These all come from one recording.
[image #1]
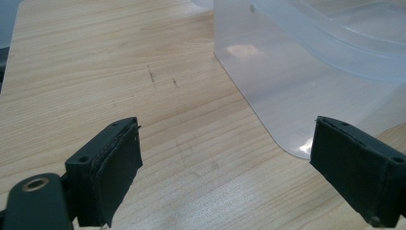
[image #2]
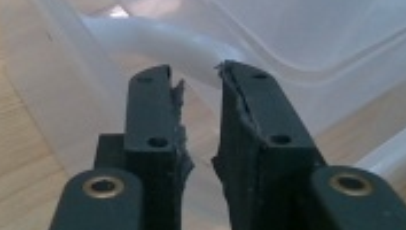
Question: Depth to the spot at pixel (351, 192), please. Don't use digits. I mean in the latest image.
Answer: seven centimetres

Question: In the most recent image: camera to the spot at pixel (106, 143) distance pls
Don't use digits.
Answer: nine centimetres

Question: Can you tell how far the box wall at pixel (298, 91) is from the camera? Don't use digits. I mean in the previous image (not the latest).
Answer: twenty-one centimetres

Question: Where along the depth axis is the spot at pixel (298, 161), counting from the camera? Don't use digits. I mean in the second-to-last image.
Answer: sixteen centimetres

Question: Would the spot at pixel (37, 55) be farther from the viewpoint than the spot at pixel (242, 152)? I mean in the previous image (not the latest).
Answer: yes

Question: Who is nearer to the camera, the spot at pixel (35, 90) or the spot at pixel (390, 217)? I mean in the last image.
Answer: the spot at pixel (390, 217)

